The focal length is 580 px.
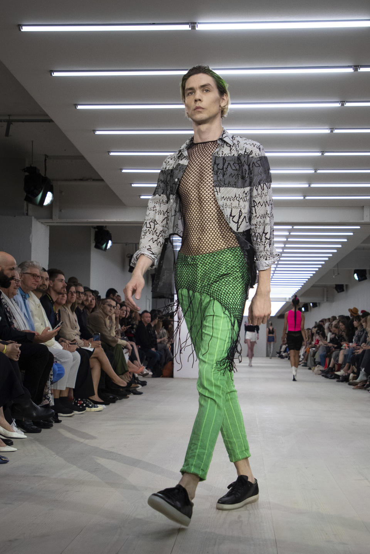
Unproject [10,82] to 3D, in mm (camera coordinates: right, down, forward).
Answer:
(-1907, -2139, 6348)

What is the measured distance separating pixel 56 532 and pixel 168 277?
0.87 metres

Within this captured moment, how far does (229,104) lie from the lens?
2.03 metres

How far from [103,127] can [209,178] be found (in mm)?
4774

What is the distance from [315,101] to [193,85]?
4069mm

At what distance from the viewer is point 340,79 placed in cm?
515

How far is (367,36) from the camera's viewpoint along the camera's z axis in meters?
4.40

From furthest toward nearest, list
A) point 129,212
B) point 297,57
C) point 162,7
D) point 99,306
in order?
1. point 129,212
2. point 99,306
3. point 297,57
4. point 162,7

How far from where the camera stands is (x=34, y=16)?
4188mm

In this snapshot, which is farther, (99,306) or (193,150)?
(99,306)

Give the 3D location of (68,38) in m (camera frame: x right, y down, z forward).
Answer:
(-0.90, -1.84, 4.47)

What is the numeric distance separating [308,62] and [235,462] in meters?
3.89

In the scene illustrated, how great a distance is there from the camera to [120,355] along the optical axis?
6.44 meters

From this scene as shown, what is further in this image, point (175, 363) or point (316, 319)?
point (316, 319)

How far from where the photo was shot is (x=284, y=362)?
706 inches

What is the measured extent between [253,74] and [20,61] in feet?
6.52

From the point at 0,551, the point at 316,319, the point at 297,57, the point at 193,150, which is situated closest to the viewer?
the point at 0,551

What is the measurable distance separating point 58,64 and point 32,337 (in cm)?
251

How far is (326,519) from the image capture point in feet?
5.82

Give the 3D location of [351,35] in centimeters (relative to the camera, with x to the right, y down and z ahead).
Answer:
(127, -184, 440)

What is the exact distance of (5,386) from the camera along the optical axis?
296 centimetres

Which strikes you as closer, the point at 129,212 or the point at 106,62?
the point at 106,62

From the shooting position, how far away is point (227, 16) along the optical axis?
419 cm
